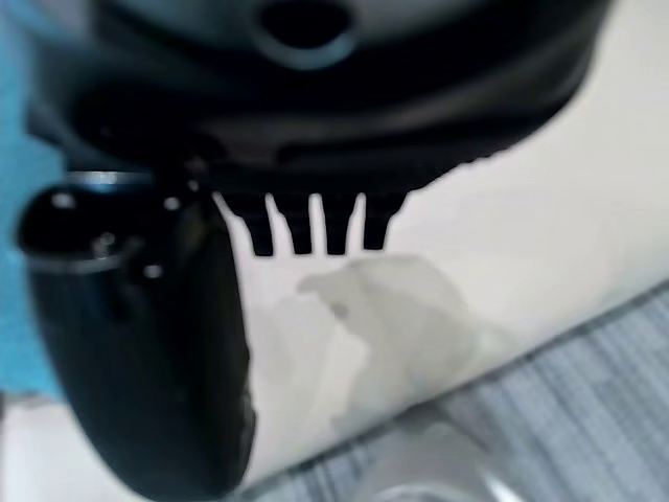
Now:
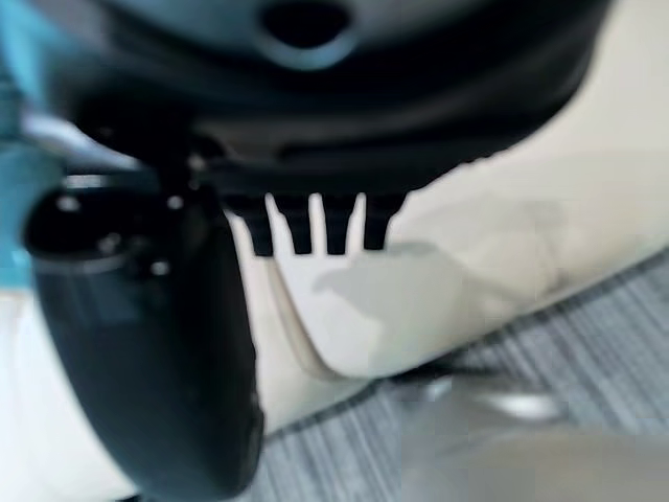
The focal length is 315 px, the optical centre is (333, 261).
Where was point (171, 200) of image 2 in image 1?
on the gripper
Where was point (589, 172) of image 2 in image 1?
hidden
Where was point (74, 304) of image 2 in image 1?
on the gripper
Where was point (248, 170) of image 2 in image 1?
on the gripper
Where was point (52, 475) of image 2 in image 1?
out of view
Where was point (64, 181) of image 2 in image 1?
on the gripper
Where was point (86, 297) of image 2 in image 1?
on the gripper
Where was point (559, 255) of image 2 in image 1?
hidden
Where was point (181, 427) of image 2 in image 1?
on the gripper
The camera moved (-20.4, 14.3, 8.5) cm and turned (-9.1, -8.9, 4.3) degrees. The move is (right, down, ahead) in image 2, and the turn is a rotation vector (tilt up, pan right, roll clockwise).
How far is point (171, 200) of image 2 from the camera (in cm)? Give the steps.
Same point in image 1: it moves with the camera, so can't triangulate
Depth by eye ≈ 6.5 cm
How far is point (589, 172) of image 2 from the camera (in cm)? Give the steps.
Same point in image 1: hidden, so can't triangulate
Depth by eye ≈ 21.0 cm
